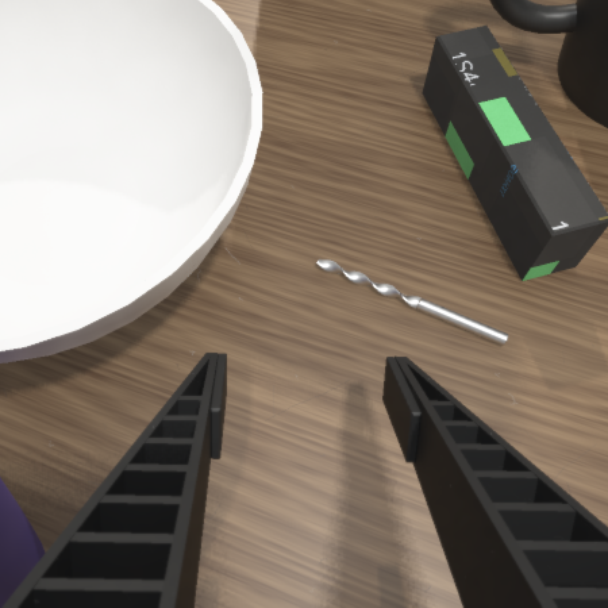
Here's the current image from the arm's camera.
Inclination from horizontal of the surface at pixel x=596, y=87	84 deg
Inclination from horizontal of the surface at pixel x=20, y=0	67 deg
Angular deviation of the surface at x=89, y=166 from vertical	90 deg
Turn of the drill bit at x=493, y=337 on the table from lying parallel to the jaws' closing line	27 deg
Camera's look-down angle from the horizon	63 deg
